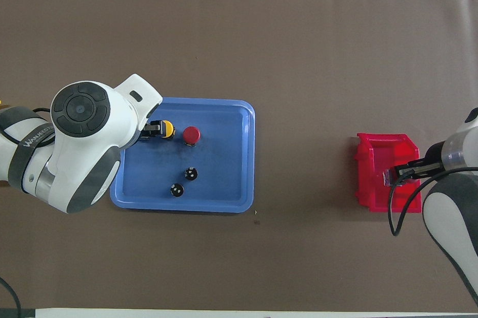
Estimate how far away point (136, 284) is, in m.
0.82
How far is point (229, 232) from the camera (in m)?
0.83
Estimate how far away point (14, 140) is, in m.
0.45
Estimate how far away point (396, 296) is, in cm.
81.2
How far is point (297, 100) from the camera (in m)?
0.87
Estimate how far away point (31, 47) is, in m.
0.88
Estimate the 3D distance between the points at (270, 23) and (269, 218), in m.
0.48
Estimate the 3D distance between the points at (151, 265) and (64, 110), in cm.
52.8
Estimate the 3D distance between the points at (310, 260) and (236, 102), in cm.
41.1
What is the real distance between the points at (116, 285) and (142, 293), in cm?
6.2
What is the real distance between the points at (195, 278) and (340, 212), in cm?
37.9
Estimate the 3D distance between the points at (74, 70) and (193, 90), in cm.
30.3
